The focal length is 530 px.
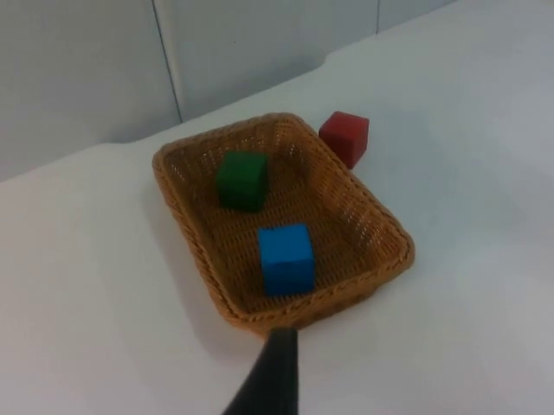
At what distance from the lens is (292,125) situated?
665 mm

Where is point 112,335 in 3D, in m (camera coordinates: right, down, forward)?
(-0.165, 0.116, 0.526)

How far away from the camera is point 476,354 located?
0.491 metres

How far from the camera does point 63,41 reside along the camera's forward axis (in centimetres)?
65.9

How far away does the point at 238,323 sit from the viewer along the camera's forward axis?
17.80 inches

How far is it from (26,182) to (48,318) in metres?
0.242

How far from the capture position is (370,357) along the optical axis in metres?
0.494

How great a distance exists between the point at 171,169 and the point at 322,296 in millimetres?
264

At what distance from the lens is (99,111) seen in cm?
73.9

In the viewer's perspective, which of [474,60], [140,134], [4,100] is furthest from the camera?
[474,60]

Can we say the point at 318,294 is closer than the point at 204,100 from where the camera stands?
Yes

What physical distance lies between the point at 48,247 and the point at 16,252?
3.7cm

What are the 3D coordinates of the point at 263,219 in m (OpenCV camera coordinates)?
(-0.020, 0.002, 0.616)

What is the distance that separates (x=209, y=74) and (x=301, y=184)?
10.62 inches

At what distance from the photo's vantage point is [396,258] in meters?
0.493

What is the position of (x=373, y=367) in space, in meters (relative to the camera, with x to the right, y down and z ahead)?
(0.085, 0.137, 0.487)

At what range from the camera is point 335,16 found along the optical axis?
89.5cm

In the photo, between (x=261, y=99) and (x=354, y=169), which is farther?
(x=261, y=99)

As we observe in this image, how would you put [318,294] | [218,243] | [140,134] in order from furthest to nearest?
[140,134] → [218,243] → [318,294]

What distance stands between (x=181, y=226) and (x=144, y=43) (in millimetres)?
316

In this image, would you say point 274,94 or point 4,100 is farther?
point 274,94

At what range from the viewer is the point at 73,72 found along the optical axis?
68.7cm

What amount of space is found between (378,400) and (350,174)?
0.791 ft
